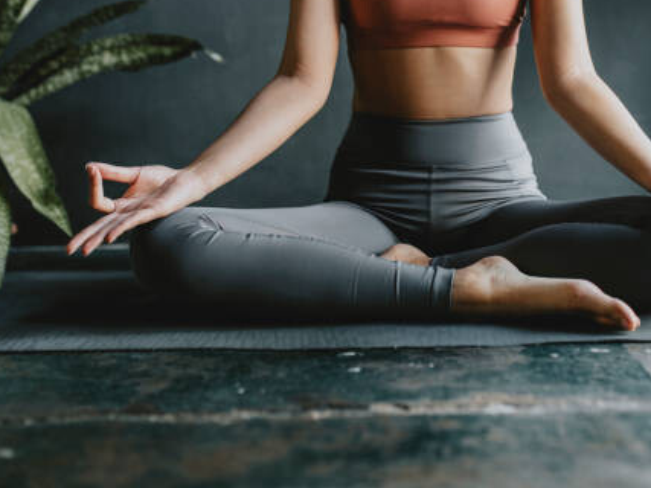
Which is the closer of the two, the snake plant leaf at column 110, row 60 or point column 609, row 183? The snake plant leaf at column 110, row 60
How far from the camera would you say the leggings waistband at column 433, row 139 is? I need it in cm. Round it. 152 centimetres
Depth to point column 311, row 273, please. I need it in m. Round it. 1.33 metres
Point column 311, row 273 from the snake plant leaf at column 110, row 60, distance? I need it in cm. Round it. 78 centimetres
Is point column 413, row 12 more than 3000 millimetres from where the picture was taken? No
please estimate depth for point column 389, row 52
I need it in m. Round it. 1.53 metres
